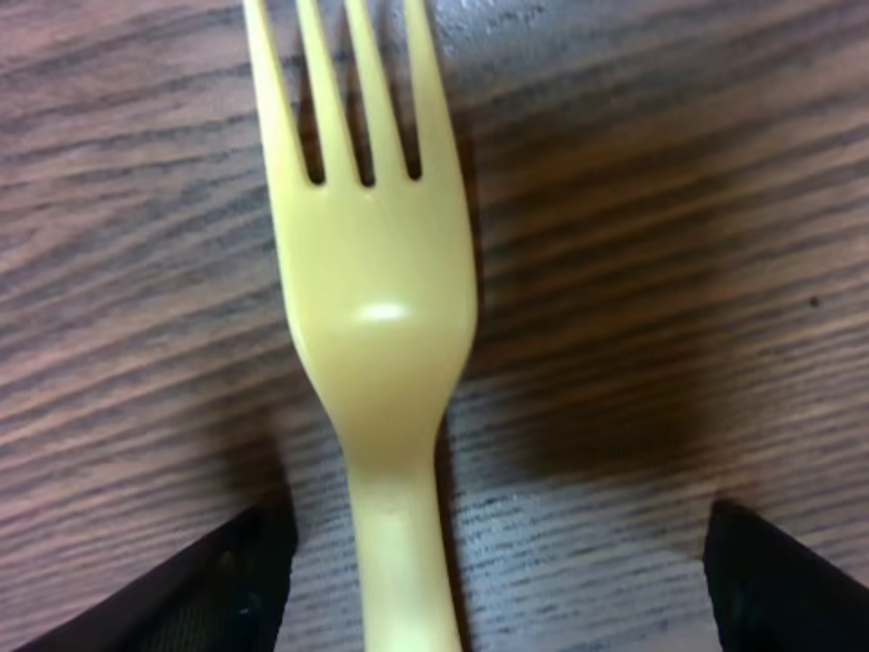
Tell me the horizontal and vertical moves to align the end effector with the yellow fork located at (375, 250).
Left: 14 millimetres / up: 48 millimetres
